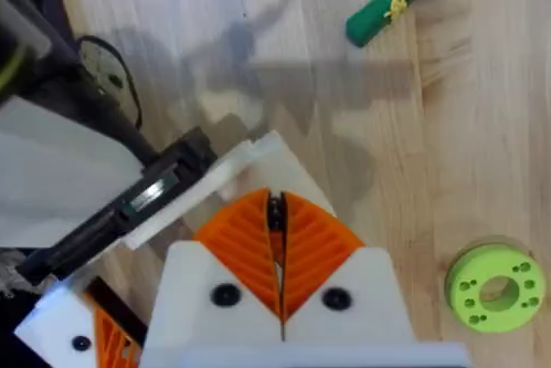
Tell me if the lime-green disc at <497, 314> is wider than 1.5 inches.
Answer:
Yes
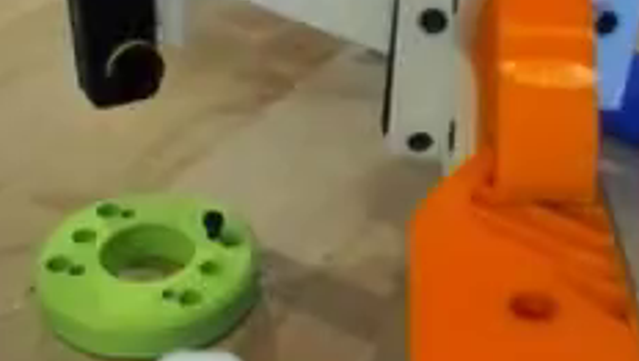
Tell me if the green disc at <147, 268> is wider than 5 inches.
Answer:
No
